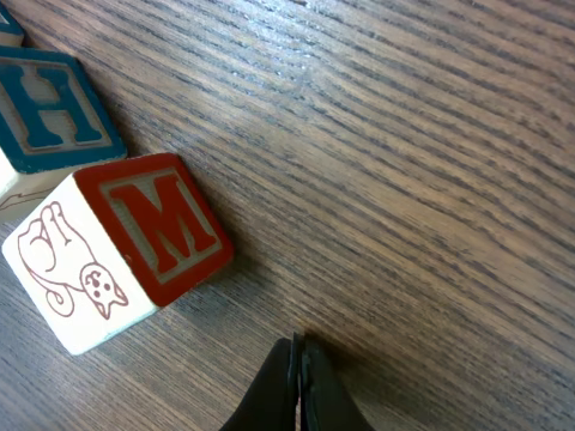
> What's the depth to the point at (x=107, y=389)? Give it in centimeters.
13.3 centimeters.
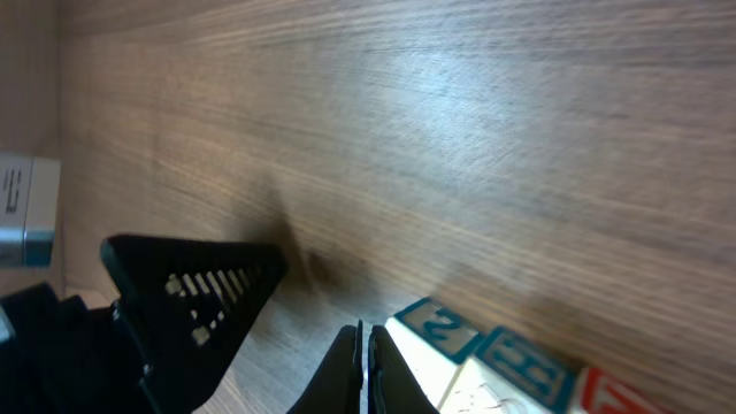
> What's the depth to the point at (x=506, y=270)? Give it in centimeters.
13.9 centimeters.
